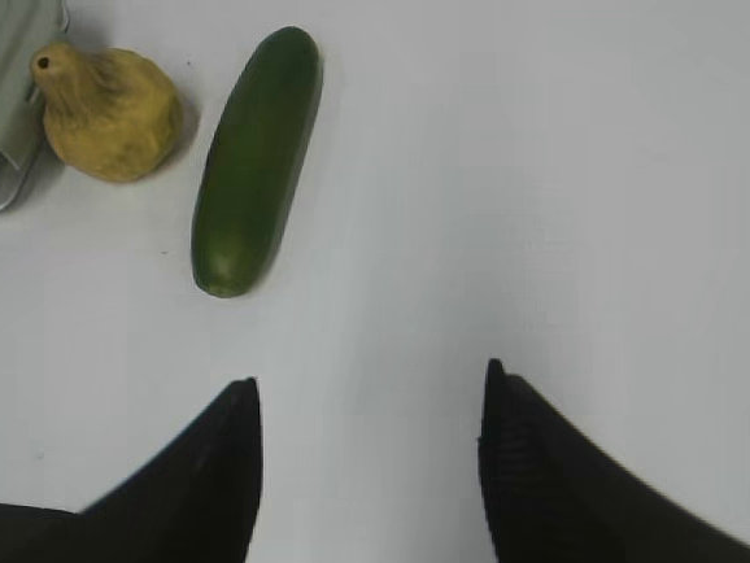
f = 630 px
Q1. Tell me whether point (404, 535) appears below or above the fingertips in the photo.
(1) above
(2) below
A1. (2) below

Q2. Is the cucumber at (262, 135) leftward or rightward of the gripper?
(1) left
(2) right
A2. (1) left

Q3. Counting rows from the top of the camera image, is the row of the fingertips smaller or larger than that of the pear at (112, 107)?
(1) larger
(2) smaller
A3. (1) larger

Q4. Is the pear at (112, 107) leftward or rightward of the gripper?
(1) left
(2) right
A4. (1) left

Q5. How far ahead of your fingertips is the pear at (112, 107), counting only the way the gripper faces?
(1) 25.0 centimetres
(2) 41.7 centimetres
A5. (1) 25.0 centimetres

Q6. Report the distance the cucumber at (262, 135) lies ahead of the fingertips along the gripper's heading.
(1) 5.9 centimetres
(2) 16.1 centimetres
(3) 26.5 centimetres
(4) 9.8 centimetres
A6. (3) 26.5 centimetres

